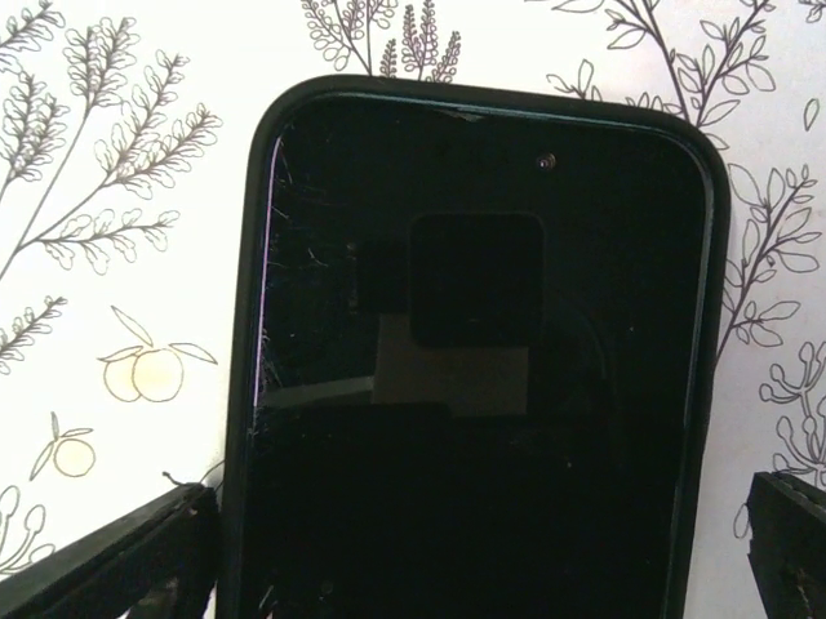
Horizontal direction for moving the phone at pixel <478, 323> to the dark case at pixel <243, 387>? (left/right)
left
Up or down: which image direction moves the gripper toward the dark case at pixel <243, 387>?
up
As seen in this image, should the gripper go down or up to line up with the phone at pixel <478, 323>?
up
i'm wondering: would 29 millimetres forward take the fingertips past the phone at pixel <478, 323>? Write 1 for yes and 0 for no.
1
